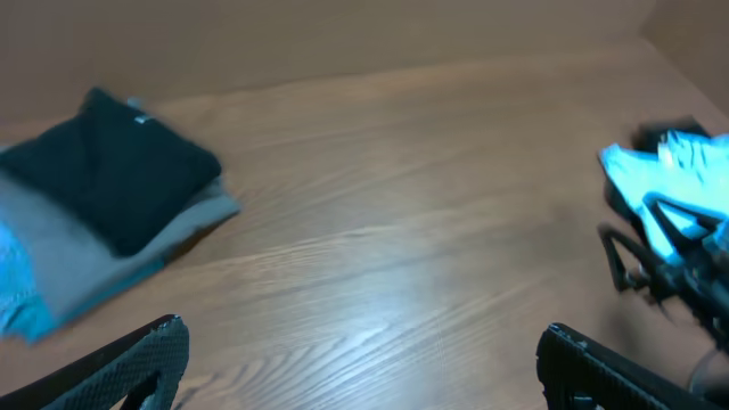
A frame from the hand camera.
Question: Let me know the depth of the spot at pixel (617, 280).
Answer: 0.431 m.

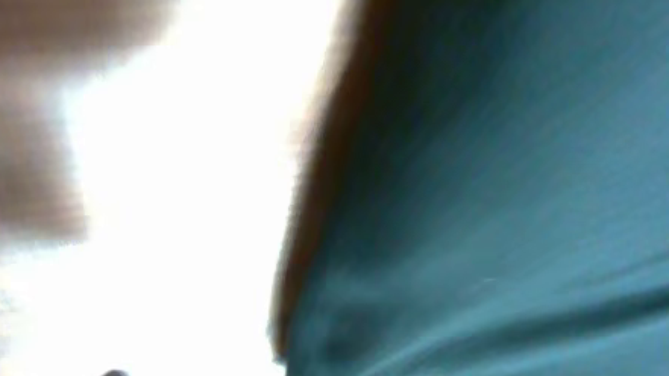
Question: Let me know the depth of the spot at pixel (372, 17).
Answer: 0.102 m.

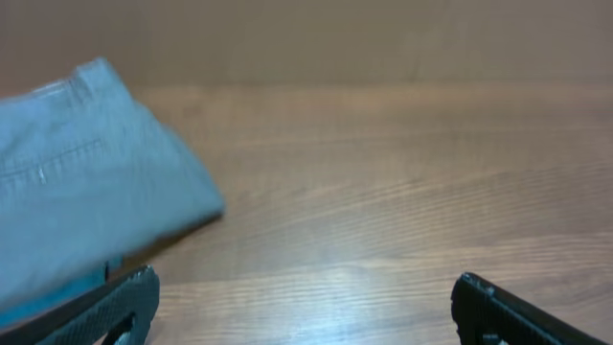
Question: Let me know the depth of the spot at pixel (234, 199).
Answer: 0.432 m.

